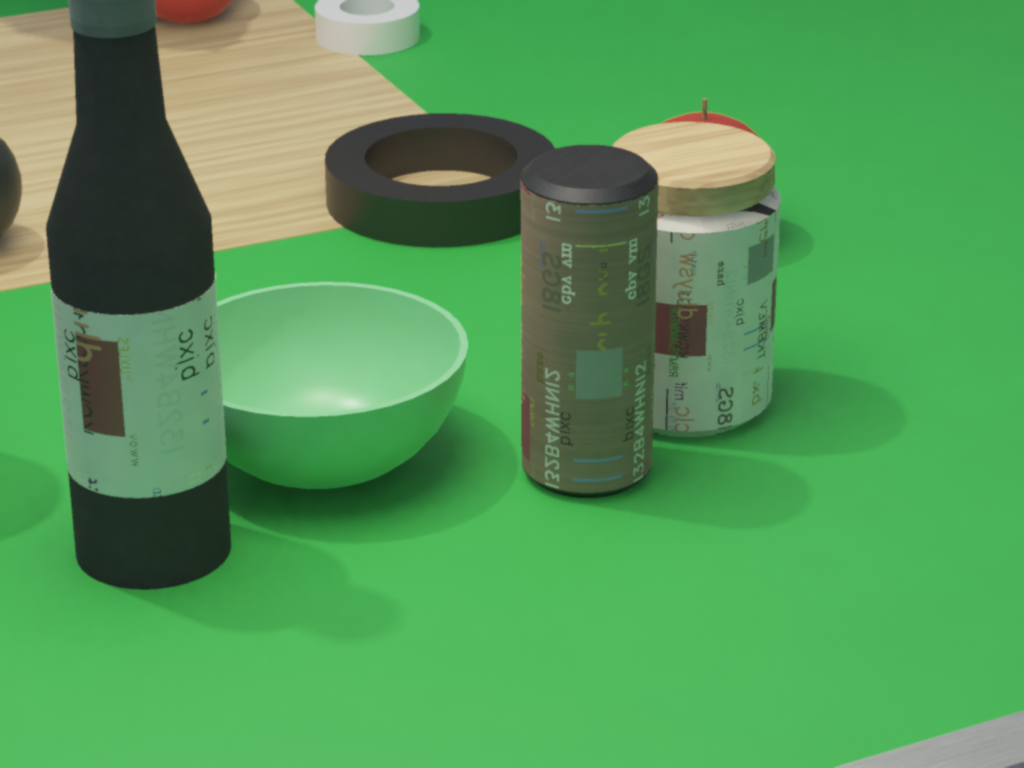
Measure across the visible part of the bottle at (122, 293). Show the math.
Actual span ≈ 5.9 cm
Edges: (52, 298), (215, 288)
Span in pixels = √((215 - 52)² + (298 - 288)²) = 163 px
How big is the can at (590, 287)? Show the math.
Actual span ≈ 14.0 cm
Edges: (590, 144), (590, 497)
Span in pixels = 497 - 144 = 353 px
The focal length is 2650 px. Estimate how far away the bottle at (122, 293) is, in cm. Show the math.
Depth = focal length · actual span / span in pixels = 2650 · 5.9 / 163 = 95.9 cm
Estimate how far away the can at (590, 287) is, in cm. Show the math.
Depth = focal length · actual span / span in pixels = 2650 · 14.0 / 353 = 105.1 cm
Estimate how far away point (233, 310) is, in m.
1.106
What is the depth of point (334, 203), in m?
1.298
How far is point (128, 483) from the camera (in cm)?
97.7
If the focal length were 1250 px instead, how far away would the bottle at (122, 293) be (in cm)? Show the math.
Depth = focal length · actual span / span in pixels = 1250 · 5.9 / 163 = 45.2 cm
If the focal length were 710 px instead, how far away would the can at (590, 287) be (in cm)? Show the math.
Depth = focal length · actual span / span in pixels = 710 · 14.0 / 353 = 28.2 cm
